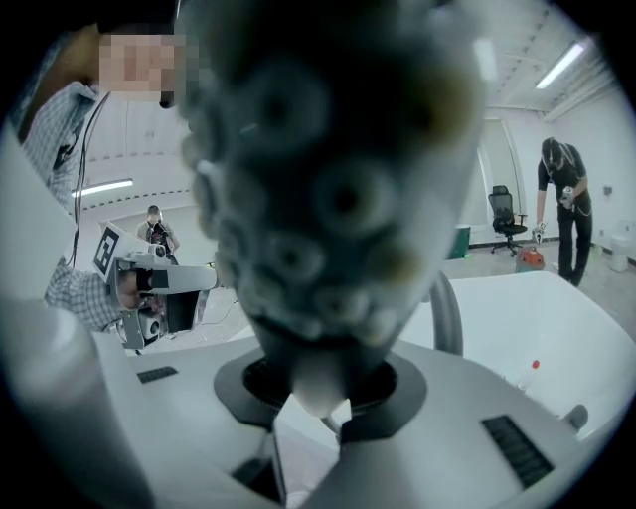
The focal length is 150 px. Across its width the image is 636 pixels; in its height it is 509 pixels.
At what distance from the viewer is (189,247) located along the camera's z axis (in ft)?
12.33

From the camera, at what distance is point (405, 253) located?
0.282ft

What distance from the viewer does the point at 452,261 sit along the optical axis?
2.05 metres

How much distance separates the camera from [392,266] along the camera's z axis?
8.6 cm
